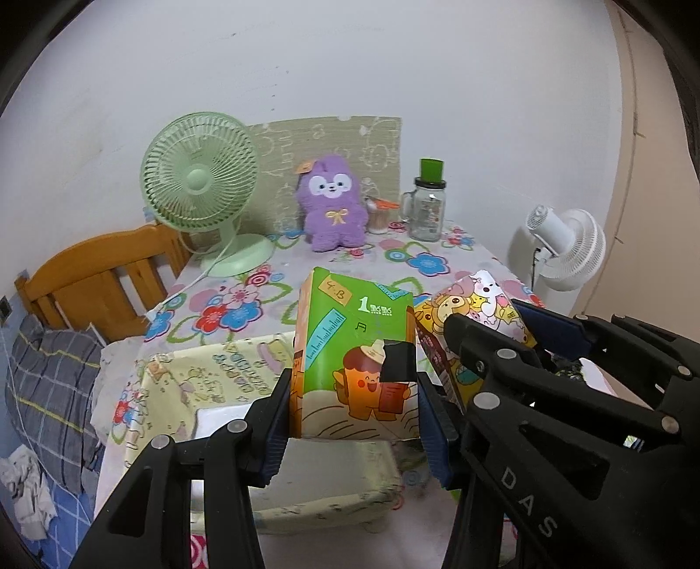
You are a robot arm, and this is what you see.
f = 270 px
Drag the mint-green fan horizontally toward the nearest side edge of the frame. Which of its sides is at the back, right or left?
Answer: right
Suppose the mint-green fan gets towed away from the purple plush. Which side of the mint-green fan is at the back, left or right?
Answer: right
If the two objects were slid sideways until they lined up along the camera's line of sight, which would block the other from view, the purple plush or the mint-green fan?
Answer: the mint-green fan
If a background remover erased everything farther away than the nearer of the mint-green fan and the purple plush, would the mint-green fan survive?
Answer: yes
